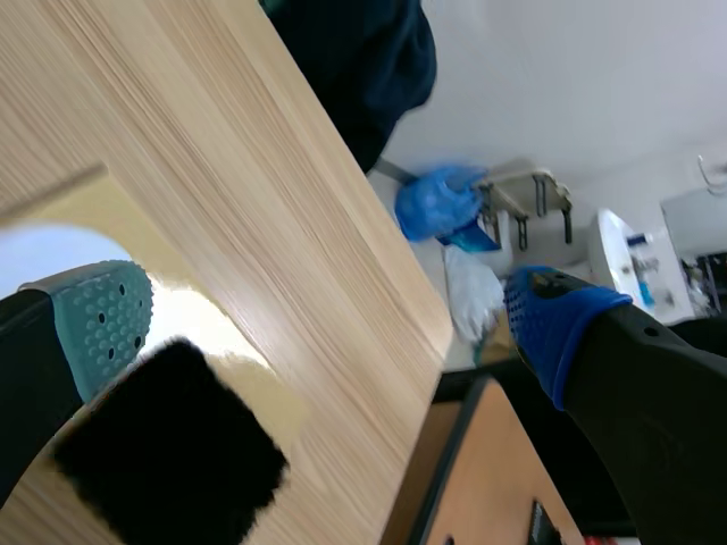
1. In this picture, how far from the camera is the spot at pixel (243, 502) (inches)?
8.2
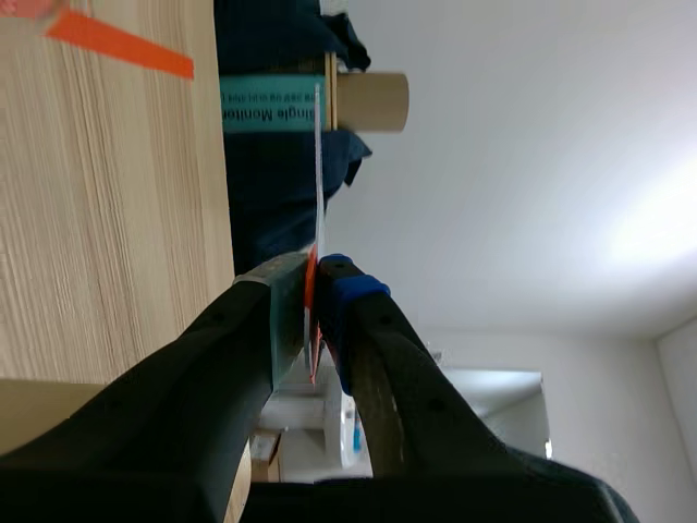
2. In this picture, how far from the camera is the spot at pixel (600, 88) (inches)?
41.5
